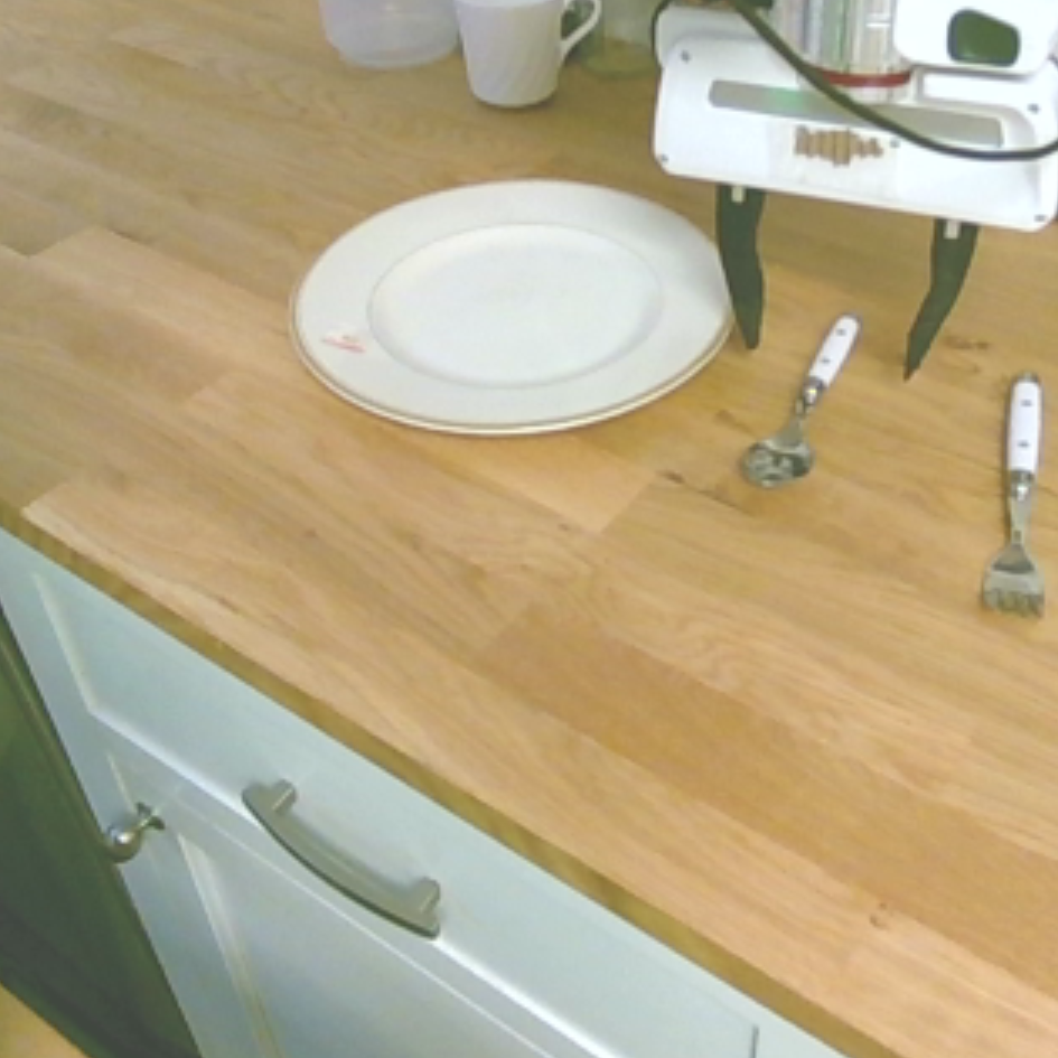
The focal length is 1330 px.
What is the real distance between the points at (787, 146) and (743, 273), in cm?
8.1
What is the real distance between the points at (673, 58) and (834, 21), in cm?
9.4
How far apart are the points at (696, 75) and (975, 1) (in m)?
0.137
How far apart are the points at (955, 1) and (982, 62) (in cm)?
2.8
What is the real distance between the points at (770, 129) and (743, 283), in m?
0.092
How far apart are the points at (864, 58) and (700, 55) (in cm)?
8.9
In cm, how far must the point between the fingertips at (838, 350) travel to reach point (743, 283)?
6.3
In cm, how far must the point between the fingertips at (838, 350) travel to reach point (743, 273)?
6.7
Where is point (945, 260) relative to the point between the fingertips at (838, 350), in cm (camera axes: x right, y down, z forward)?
4.2, -4.1, -6.4
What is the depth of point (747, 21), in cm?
62.6
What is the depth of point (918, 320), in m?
0.669
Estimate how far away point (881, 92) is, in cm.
60.8
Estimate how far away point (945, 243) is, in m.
0.641
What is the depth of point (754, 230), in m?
0.677
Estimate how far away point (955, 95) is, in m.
0.590
